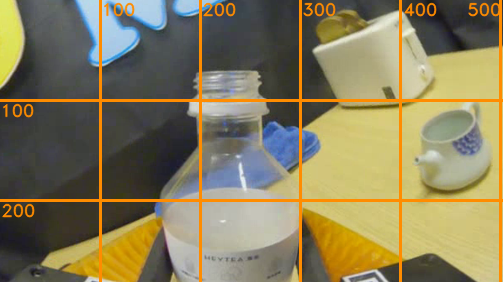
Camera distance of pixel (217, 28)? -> 45.9 centimetres.
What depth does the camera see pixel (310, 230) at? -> 11.3 centimetres.
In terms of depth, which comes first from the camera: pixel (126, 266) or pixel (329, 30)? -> Pixel (126, 266).
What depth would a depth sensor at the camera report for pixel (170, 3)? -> 41.5 centimetres.
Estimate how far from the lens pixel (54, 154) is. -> 41.0 centimetres.
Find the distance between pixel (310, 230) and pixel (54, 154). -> 49.3 centimetres.
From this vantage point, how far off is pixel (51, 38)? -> 35.6 centimetres.
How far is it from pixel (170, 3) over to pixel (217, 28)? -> 10.6 centimetres.
